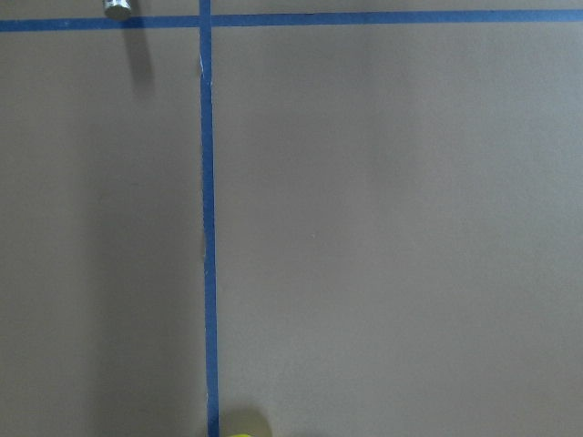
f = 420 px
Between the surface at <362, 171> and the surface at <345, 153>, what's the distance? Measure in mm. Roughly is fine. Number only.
21
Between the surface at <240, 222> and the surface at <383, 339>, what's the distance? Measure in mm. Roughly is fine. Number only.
159
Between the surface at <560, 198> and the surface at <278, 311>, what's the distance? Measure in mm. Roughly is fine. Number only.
264
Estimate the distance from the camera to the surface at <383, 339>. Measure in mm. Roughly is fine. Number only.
364
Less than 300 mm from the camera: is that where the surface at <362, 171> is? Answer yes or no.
No.
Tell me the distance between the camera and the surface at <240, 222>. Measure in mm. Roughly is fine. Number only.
361
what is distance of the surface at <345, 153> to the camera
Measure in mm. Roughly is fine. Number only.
362
